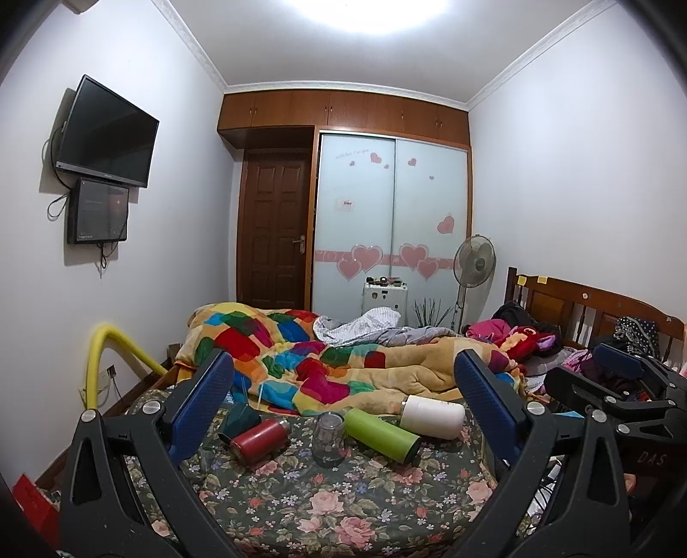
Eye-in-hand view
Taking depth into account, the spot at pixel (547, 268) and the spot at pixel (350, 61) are two hundred twenty-one centimetres apart.
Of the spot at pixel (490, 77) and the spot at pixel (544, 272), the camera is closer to the spot at pixel (544, 272).
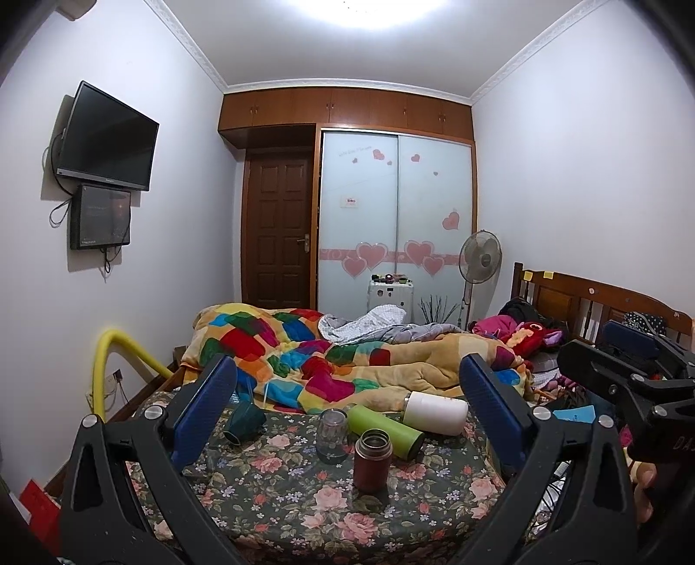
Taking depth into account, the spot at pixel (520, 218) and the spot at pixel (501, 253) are thirty-seven centimetres apart.
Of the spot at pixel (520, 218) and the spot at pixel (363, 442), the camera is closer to the spot at pixel (363, 442).
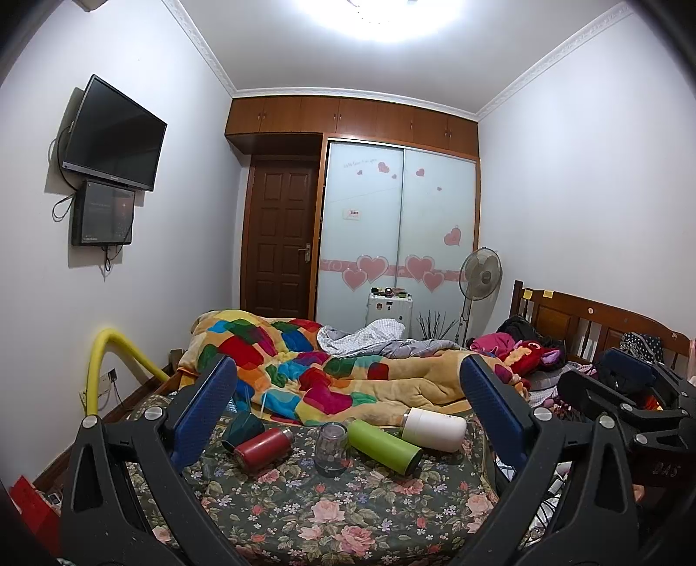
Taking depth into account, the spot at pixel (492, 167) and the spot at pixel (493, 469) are two hundred forty-five centimetres apart.
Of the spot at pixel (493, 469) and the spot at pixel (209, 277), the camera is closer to the spot at pixel (493, 469).
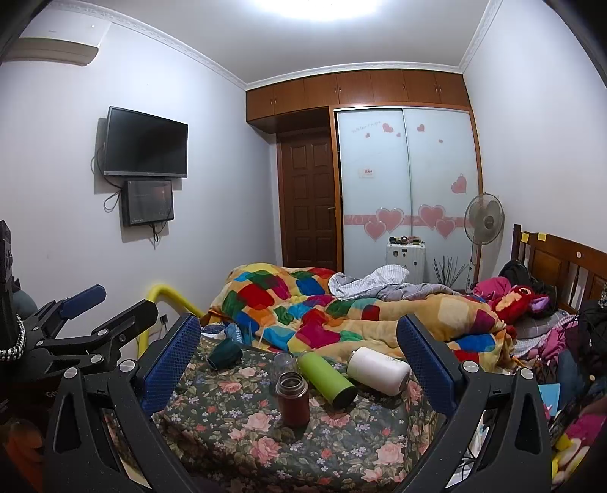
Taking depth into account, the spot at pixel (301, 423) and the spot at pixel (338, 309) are seventy centimetres apart.
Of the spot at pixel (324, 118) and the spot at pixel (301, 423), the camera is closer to the spot at pixel (301, 423).
